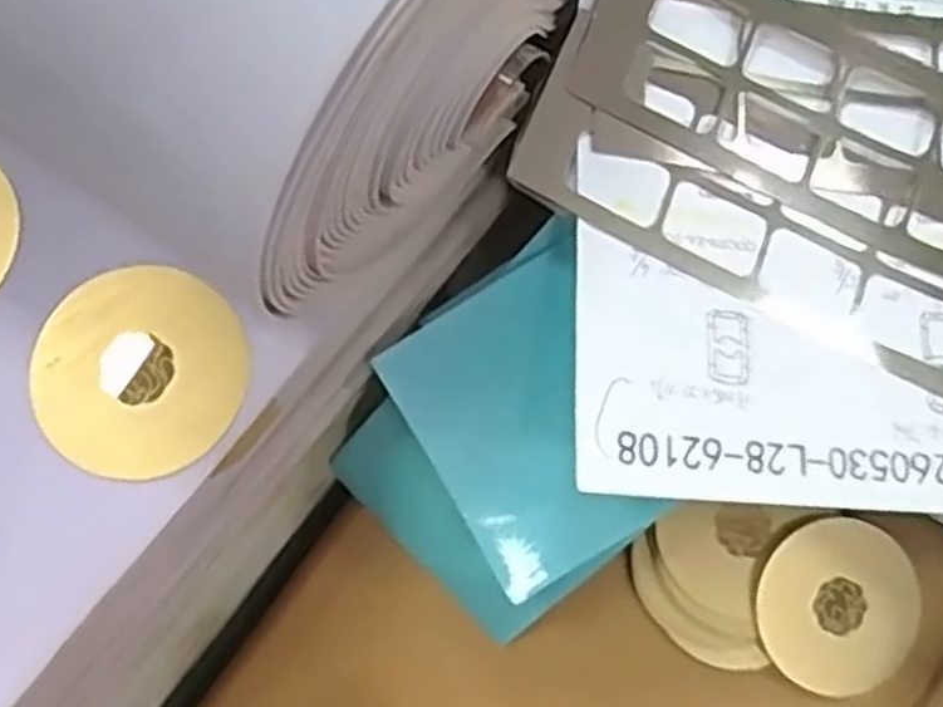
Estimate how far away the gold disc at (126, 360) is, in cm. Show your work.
Opposite edges: (27, 373), (251, 373)
Physical size ≈ 6.3 cm
Size in pixels = 251 - 27 = 224 px
Focal length ≈ 950 px
Distance = focal length · physical size / size in pixels = 950 · 6.3 / 224 = 26.7 cm
